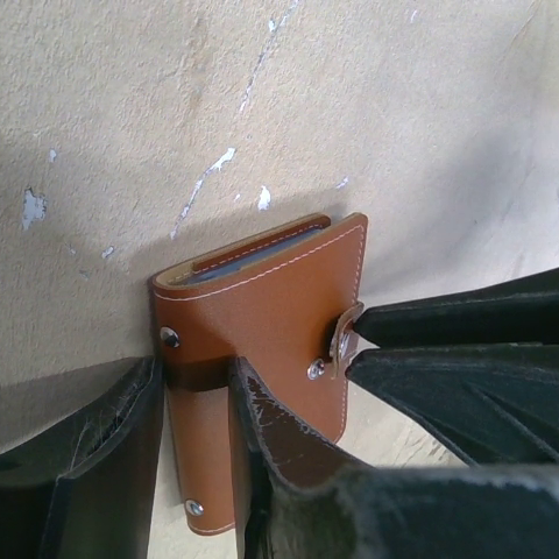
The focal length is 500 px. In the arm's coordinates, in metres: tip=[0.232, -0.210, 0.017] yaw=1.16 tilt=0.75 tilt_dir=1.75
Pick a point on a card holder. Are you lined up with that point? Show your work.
Card holder: pixel (255, 302)
Spot straight below the gripper: (194, 368)
Offset right in the picture ≈ 0.018 m
Offset up in the picture ≈ 0.018 m
Picture right, in the arm's axes = (cos(yaw), sin(yaw)) = (cos(1.16), sin(1.16)) = (0.399, 0.917)
Picture up, in the arm's axes = (-sin(yaw), cos(yaw)) = (-0.917, 0.399)
Move = offset right · picture right + offset up · picture up = 0.018 · (0.399, 0.917) + 0.018 · (-0.917, 0.399) = (-0.009, 0.024) m
Goal = tip + move = (0.232, -0.210) + (-0.009, 0.024) = (0.223, -0.186) m
Length of the move = √((-0.009)² + 0.024²) = 0.026 m
Lined up (within 0.02 m)? 0.026 ≥ 0.02, so no
